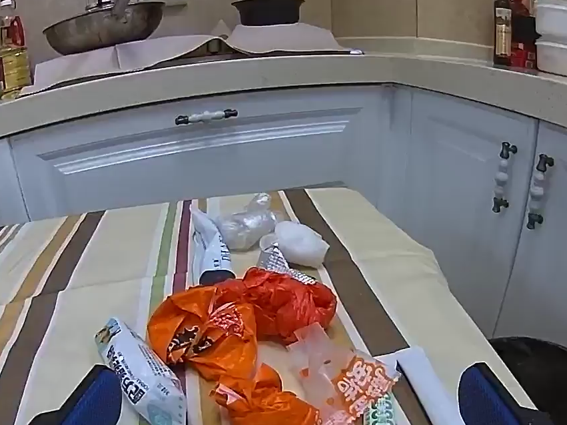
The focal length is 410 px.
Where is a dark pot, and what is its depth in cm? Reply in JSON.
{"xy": [266, 8], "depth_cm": 90.5}
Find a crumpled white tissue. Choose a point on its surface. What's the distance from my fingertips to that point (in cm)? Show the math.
Where the fingertips would meet: pixel (291, 362), depth ≈ 13.1 cm
Crumpled white tissue: pixel (300, 240), depth ≈ 37.3 cm
Forward = object depth - fingertip depth = 37.3 - 13.1 = 24.2 cm
Right of the fingertips ≈ 0.8 cm
Down from the fingertips ≈ -4.8 cm
Total distance = √(forward² + right² + down²) = √(24.2² + 0.8² + (-4.8)²) = 24.7 cm
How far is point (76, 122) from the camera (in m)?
0.655
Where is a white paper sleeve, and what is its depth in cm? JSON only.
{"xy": [429, 390], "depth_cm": 23.5}
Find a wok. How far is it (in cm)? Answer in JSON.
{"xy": [104, 27], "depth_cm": 73.7}
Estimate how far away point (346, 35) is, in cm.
118.7
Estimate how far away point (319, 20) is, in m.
1.241
